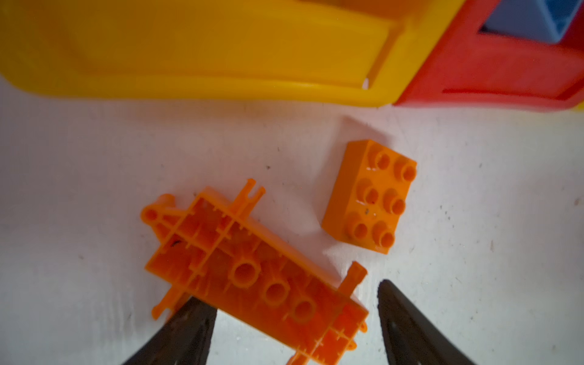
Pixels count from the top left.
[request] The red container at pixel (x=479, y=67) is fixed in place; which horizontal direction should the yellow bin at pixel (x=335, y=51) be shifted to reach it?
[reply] right
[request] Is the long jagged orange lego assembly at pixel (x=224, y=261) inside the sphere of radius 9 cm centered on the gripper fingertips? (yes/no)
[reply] Yes
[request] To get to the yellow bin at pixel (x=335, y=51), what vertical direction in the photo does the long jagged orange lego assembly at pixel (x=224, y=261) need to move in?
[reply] up
